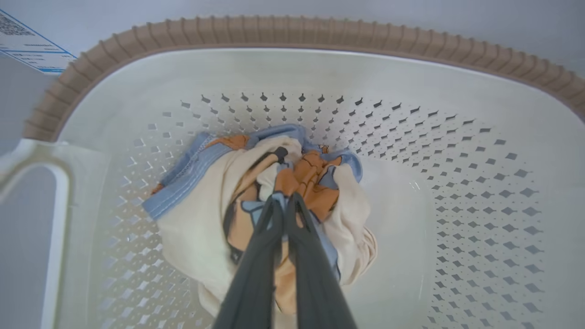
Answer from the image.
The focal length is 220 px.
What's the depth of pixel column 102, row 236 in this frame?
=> 12.2 centimeters.
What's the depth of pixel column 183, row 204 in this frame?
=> 12.4 centimeters.
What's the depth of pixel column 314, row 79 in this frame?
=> 11.4 centimeters.
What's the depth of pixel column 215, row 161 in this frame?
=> 13.4 centimeters.
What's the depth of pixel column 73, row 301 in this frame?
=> 10.6 centimeters.
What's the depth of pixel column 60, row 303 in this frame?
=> 10.0 centimeters.
